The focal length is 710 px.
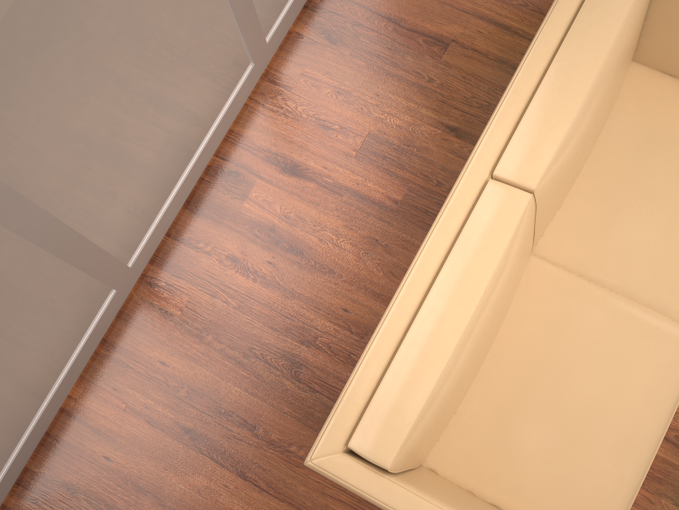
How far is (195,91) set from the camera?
2.51 meters

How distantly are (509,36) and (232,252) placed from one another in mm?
1403

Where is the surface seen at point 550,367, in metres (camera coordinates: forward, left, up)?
(2.11, -0.64, -0.34)

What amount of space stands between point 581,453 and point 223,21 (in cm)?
182

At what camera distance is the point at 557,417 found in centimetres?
206

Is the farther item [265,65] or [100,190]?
[265,65]

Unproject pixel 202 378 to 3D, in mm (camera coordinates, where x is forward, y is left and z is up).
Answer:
(2618, 511, -460)

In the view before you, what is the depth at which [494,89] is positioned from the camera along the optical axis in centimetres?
283

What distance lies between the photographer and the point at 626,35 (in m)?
1.96

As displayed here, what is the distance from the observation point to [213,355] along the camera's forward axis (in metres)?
2.64

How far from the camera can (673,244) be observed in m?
2.17

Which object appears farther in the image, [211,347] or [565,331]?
[211,347]

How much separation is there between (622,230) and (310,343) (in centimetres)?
115

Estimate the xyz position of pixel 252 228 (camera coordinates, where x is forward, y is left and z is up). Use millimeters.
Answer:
(2763, 338, 101)

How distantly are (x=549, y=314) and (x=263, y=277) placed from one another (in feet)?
3.57

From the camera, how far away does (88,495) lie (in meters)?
2.54

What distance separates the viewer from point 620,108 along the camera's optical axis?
7.64 ft

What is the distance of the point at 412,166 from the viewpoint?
2772 millimetres

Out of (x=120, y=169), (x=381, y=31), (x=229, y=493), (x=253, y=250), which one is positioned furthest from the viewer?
(x=381, y=31)

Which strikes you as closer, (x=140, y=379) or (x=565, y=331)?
(x=565, y=331)

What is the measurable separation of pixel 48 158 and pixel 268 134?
3.51 ft

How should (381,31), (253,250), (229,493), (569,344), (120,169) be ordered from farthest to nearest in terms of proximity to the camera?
(381,31) > (253,250) > (229,493) > (120,169) > (569,344)

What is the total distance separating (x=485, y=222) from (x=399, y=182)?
96 centimetres
